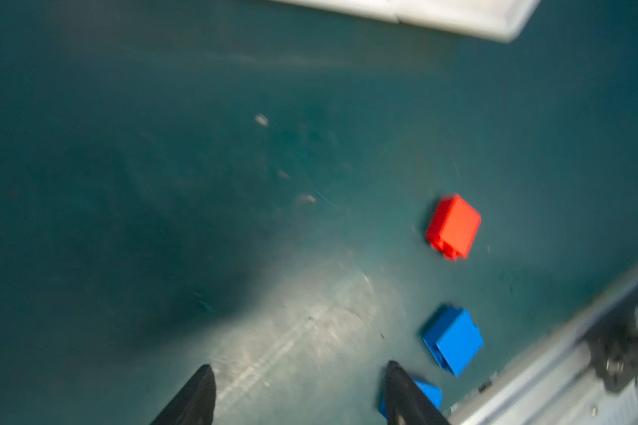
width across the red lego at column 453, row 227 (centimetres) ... 3.9
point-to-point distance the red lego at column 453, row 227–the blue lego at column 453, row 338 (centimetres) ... 8.2
